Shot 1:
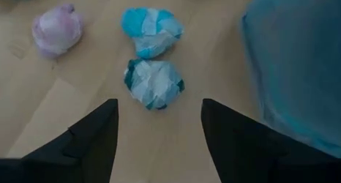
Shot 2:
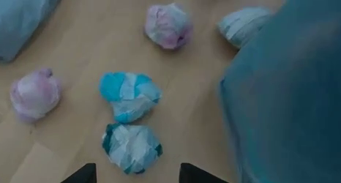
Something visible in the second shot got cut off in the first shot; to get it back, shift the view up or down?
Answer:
Up
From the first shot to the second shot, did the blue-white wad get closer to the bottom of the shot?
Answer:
Yes
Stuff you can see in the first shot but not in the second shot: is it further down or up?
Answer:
Down
